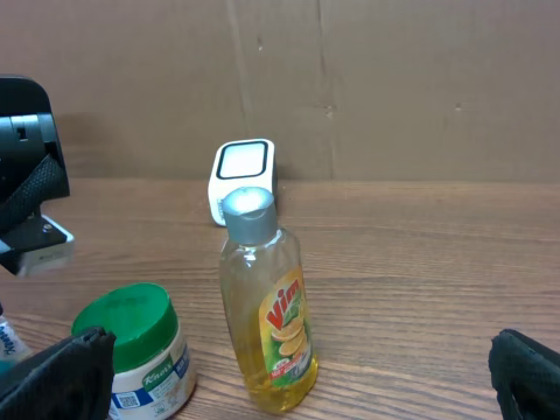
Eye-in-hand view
[request] What's the depth to the jar @ [133, 313] (cm)?
[reply] 25.4 cm.
[request] Is the bottle @ [263, 291] to your left, gripper-wise? (Y/N)
[reply] Y.
[request] How much left-right adjustment before the fingers are lined up with the jar @ [133, 313] (cm)?
[reply] 12.0 cm to the left.
[request] how far ahead of the gripper tips is the bottle @ [263, 291] along its axis
Give it in cm.
[reply] 11.2 cm.
